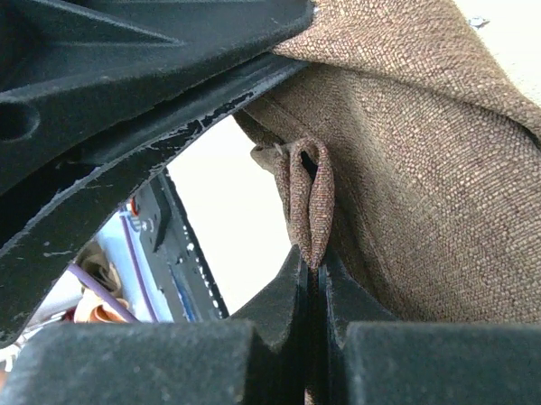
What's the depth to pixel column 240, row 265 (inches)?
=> 9.8
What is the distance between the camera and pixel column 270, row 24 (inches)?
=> 4.2
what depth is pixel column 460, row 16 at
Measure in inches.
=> 3.7
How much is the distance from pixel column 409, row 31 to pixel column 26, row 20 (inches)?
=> 3.9
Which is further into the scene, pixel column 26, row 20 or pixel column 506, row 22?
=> pixel column 26, row 20
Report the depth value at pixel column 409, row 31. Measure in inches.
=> 3.7
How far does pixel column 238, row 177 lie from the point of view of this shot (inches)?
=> 9.1
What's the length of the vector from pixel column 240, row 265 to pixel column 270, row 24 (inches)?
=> 6.6
